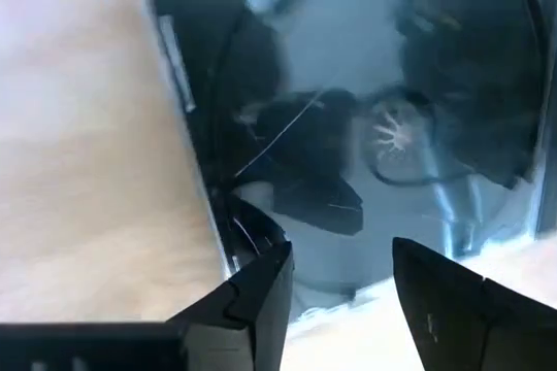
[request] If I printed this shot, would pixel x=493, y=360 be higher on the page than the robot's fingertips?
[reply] no
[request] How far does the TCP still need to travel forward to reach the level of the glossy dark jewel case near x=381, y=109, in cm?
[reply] 1.1
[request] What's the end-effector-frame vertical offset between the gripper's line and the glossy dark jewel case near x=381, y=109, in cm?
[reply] up 4.3
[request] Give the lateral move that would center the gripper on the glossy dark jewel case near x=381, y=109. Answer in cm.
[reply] right 1.2
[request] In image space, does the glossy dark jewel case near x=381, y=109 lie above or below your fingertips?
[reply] above
